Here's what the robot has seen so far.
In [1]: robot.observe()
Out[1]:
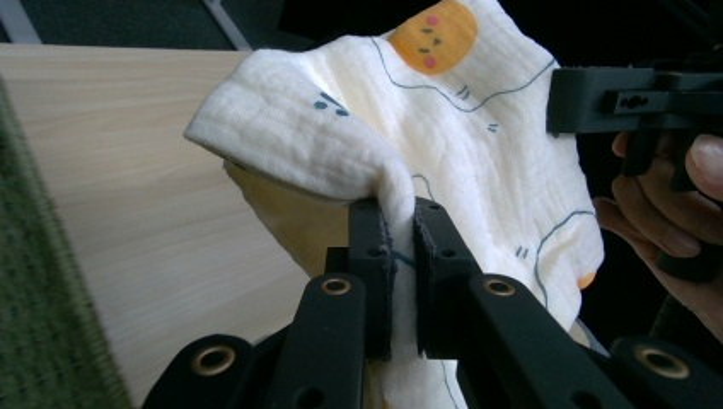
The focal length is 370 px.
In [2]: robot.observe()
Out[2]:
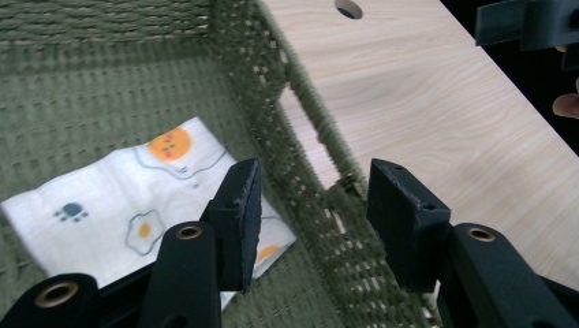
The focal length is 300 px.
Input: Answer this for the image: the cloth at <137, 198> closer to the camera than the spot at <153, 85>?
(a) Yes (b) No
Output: (a)
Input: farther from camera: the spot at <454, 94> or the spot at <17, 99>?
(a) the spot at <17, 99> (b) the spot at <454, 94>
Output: (b)
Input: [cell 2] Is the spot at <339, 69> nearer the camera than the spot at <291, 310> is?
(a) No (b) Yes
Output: (a)
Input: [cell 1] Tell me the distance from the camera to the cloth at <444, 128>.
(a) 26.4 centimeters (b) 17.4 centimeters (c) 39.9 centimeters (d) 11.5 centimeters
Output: (d)
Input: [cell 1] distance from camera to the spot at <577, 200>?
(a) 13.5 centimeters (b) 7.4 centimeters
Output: (a)
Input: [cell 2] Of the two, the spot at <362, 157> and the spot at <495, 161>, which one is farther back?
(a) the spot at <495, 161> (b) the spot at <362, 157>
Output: (a)
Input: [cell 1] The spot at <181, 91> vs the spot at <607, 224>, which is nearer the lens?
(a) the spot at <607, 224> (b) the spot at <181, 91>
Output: (a)
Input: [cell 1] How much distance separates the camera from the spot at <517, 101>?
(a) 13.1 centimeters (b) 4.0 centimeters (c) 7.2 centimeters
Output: (a)
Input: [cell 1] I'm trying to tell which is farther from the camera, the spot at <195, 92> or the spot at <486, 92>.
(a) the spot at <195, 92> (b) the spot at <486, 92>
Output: (a)
